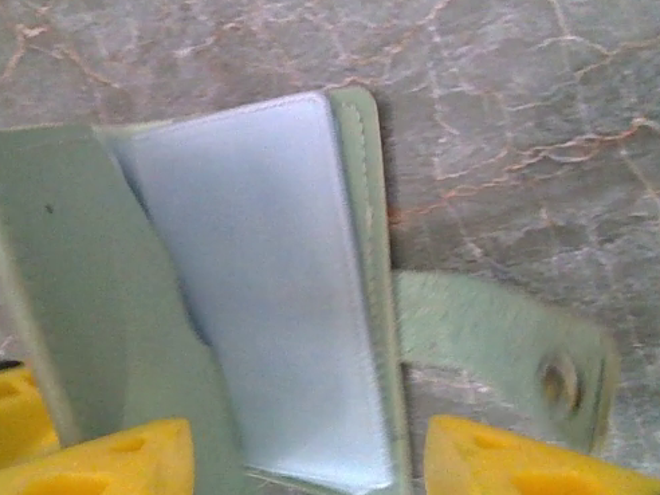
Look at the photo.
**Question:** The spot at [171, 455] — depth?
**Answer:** It's 8.1 cm away.

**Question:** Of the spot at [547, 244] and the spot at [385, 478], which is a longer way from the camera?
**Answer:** The spot at [385, 478] is further.

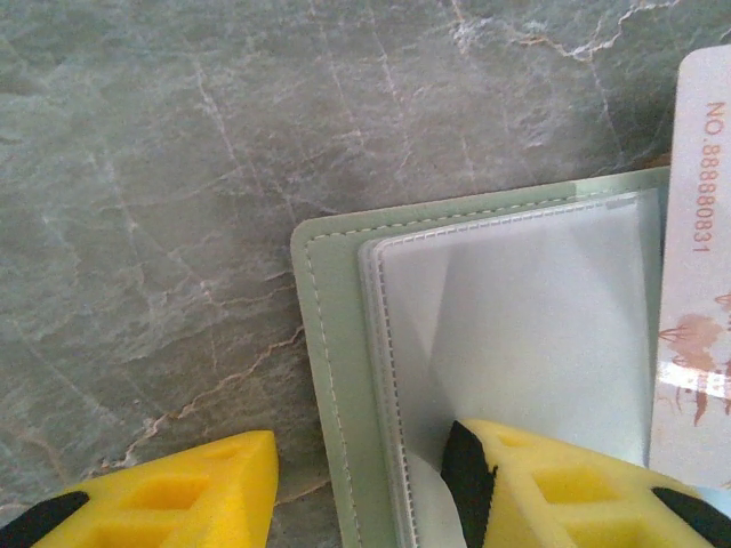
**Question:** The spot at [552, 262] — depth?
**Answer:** It's 9.3 cm away.

